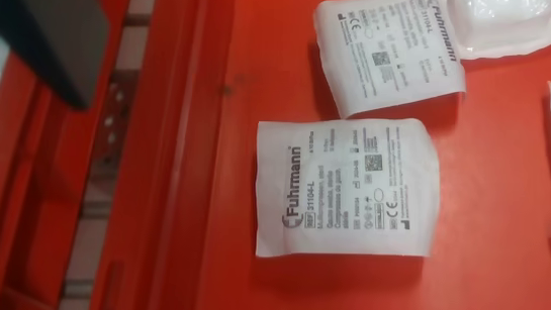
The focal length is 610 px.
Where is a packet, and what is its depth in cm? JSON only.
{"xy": [347, 187], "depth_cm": 28.9}
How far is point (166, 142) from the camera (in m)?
0.25
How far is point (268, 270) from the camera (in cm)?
29.8
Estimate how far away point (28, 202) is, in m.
0.26
